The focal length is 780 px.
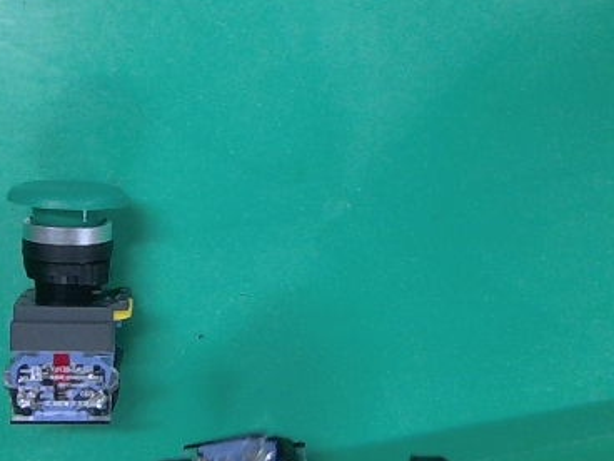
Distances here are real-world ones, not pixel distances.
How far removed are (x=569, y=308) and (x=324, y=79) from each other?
0.431ft

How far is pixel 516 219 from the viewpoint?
303 millimetres

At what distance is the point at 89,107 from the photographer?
0.27 meters

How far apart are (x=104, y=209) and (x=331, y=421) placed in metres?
0.12

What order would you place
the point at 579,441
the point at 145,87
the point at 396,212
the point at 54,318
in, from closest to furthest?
the point at 54,318 → the point at 145,87 → the point at 396,212 → the point at 579,441

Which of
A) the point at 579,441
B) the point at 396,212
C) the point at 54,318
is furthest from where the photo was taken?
the point at 579,441

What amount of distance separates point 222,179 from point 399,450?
4.90 inches

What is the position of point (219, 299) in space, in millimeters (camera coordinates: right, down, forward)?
(-32, 25, 283)

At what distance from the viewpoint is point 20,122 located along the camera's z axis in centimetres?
26.1

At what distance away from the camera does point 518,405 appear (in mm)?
312

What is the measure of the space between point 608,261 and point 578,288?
0.052 ft

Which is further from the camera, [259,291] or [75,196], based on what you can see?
[259,291]

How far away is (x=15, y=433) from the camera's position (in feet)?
0.90

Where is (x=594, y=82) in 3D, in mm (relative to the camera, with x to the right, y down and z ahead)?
(108, -56, 303)

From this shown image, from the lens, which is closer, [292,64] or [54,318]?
[54,318]

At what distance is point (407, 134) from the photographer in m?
0.29

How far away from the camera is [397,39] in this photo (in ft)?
0.93

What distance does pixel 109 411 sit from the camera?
250 mm

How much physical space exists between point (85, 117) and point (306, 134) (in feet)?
0.26

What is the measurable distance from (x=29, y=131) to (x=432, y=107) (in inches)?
5.73

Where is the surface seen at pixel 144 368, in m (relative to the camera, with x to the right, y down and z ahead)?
(-0.059, 0.050, 0.280)

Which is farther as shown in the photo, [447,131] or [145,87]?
[447,131]

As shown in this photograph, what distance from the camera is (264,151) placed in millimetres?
279
